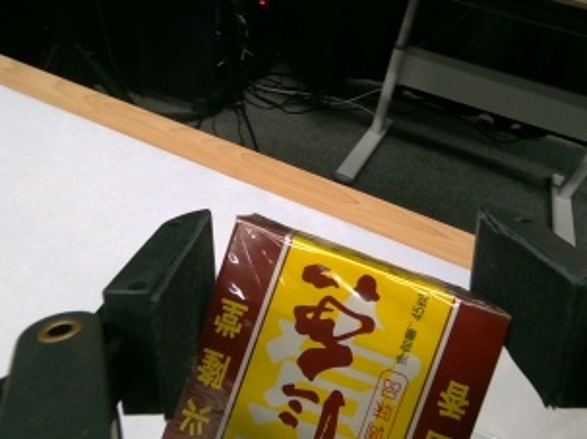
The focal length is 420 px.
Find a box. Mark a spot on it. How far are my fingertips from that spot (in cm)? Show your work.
Where the fingertips would meet: pixel (342, 231), depth ≈ 11.2 cm
Box: pixel (351, 347), depth ≈ 7.9 cm
Forward = object depth - fingertip depth = 7.9 - 11.2 = -3.3 cm
Right of the fingertips ≈ -0.1 cm
Down from the fingertips ≈ 2.0 cm
Total distance = √(forward² + right² + down²) = √((-3.3)² + (-0.1)² + 2.0²) = 3.9 cm
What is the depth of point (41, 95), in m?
0.485
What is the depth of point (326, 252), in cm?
8.0
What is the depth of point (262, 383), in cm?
8.0
